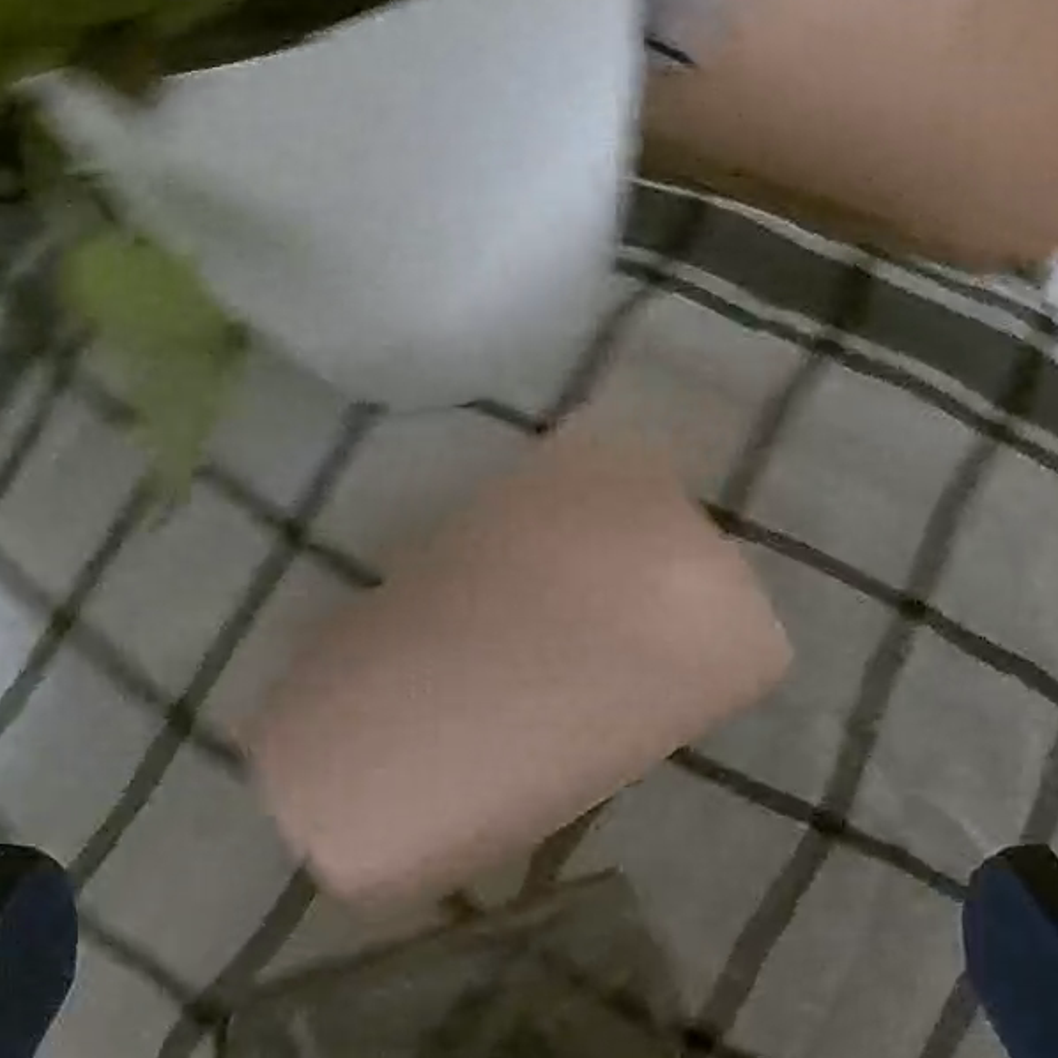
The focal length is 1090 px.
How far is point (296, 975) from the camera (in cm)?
25.5
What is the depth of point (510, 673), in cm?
21.2
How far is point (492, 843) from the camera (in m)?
0.221
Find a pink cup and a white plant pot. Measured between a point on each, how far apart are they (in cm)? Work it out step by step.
Pink cup: at (575, 625), depth ≈ 21.1 cm
White plant pot: at (398, 193), depth ≈ 20.4 cm
Gap in the image plane ≈ 9.1 cm
Depth gap = 21.1 - 20.4 = 0.7 cm
Distance = √(gap in the image plane² + depth gap²) = √(9.1² + 0.7²) = 9.1 cm
